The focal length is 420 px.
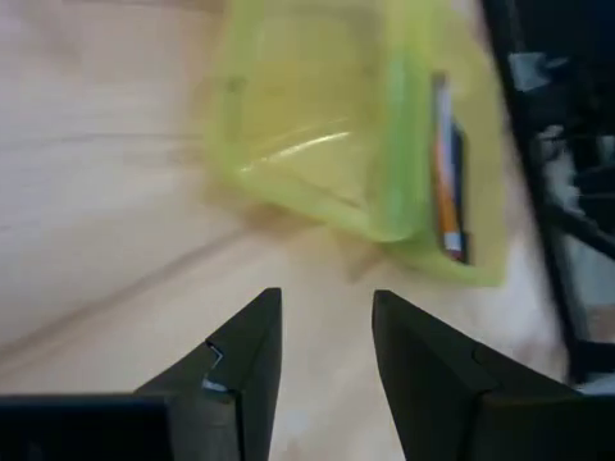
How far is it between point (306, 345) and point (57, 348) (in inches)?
4.86

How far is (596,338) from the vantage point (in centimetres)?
61.7

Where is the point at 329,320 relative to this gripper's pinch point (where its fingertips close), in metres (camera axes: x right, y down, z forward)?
(0.007, 0.032, 0.130)

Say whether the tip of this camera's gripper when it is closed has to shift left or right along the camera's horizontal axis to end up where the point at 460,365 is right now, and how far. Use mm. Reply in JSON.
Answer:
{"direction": "right", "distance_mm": 19}

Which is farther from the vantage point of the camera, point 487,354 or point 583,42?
point 583,42

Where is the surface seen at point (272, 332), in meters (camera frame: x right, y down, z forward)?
(-0.007, 0.020, 0.082)

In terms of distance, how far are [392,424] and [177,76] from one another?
0.797 ft

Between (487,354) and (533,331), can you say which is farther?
(533,331)

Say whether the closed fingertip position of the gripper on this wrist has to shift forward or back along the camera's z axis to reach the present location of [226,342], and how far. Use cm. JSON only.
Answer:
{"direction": "back", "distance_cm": 3.6}

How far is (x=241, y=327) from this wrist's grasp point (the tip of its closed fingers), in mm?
34

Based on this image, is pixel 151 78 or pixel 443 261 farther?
pixel 443 261

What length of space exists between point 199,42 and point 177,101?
0.036 meters

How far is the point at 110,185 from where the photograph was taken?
6.09 inches

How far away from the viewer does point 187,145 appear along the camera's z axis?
18.3 centimetres

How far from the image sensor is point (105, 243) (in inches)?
5.92

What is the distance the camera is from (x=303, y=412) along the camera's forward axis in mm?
213

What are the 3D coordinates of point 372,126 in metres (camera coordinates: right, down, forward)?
(0.046, -0.075, 0.302)

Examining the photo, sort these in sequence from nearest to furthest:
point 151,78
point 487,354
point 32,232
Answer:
1. point 487,354
2. point 32,232
3. point 151,78

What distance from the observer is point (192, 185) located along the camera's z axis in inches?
7.20

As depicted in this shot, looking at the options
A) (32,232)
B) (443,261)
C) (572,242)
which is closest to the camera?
(32,232)

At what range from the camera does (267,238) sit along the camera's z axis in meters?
0.212

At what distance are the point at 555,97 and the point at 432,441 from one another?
1.913ft

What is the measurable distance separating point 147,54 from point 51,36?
0.125ft

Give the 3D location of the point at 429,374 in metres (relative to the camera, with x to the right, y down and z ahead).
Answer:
(0.021, 0.025, 0.073)

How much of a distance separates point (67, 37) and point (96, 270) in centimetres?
8.7

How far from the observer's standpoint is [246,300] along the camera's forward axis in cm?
19.6

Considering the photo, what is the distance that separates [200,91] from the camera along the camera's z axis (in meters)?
0.193
